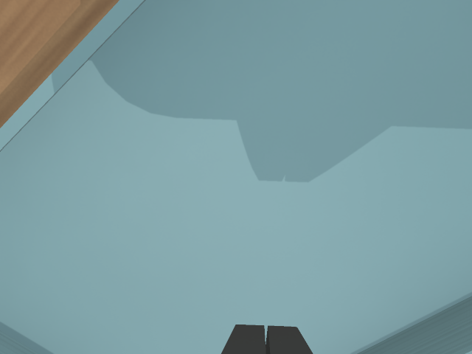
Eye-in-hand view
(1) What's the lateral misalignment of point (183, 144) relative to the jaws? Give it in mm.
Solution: left: 25 mm
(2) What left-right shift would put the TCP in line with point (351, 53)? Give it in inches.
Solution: right: 1.0 in
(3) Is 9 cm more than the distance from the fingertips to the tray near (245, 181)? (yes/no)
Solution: yes
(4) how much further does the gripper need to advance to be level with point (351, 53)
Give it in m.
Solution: approximately 0.048 m
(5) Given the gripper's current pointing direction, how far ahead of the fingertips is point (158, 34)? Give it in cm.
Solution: approximately 4.8 cm
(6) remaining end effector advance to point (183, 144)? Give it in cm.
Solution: approximately 4.9 cm
